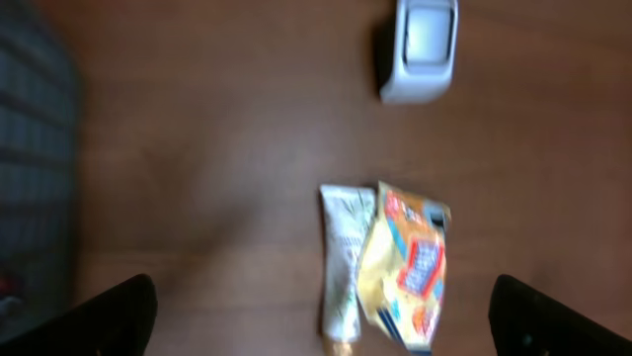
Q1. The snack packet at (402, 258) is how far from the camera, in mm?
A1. Estimated at 426 millimeters.

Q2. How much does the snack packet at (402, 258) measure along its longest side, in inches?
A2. Maybe 7.4 inches.

